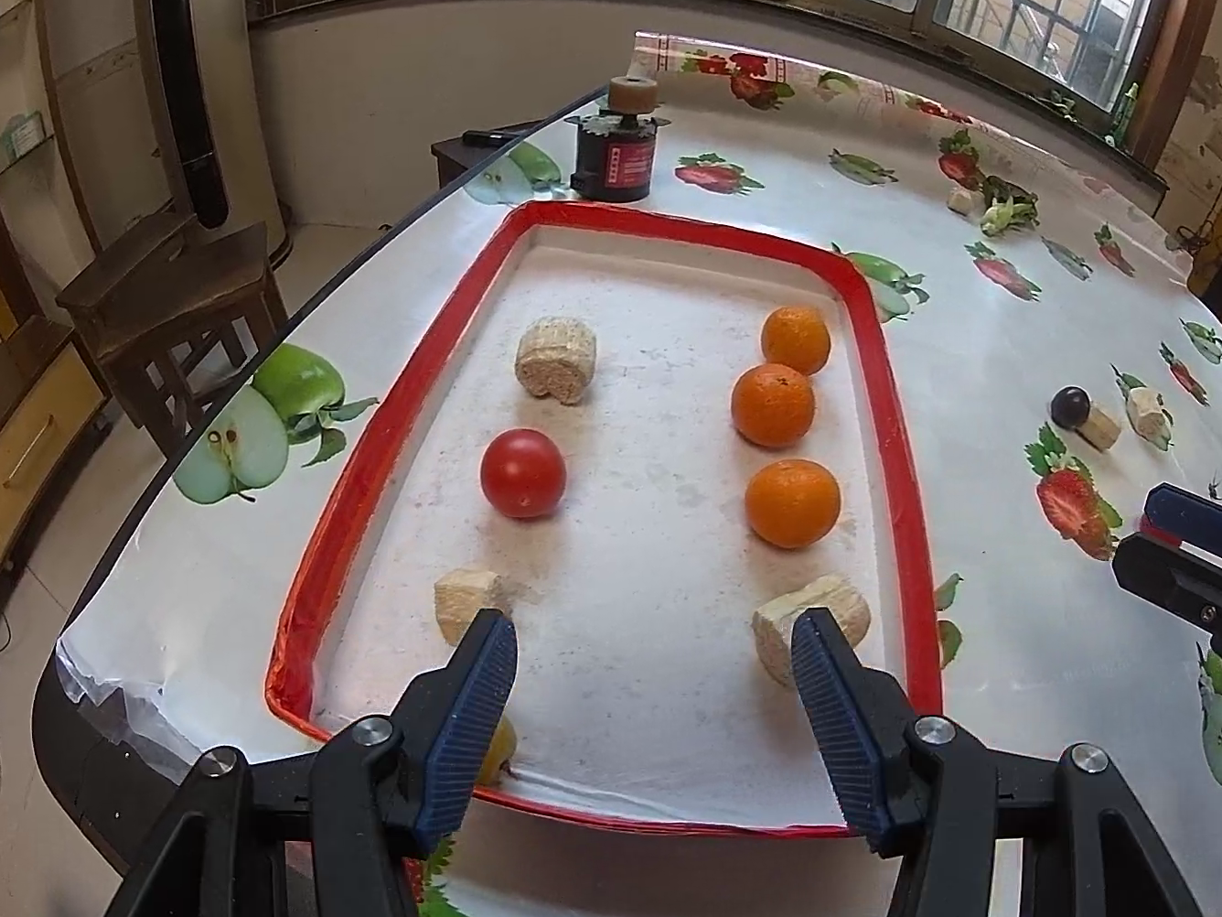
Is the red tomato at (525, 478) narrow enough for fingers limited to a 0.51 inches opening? no
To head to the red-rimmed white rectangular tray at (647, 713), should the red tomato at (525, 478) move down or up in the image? down
